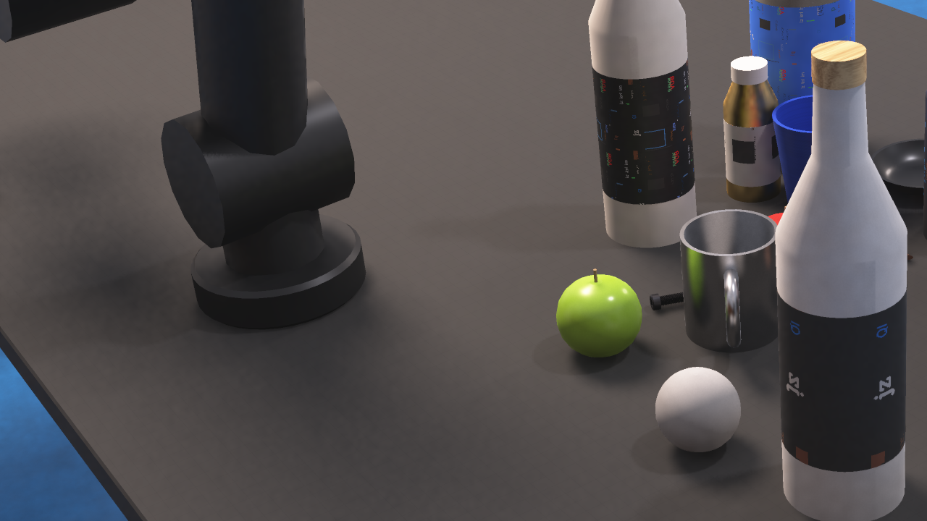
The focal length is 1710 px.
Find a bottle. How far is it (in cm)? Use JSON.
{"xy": [841, 311], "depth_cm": 99.2}
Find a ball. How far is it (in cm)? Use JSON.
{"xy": [697, 409], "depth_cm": 111.5}
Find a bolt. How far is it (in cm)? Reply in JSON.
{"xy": [665, 299], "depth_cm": 131.2}
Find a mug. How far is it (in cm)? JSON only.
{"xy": [730, 282], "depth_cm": 120.1}
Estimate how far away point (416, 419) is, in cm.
122.3
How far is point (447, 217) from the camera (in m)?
1.493
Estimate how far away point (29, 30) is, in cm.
141.7
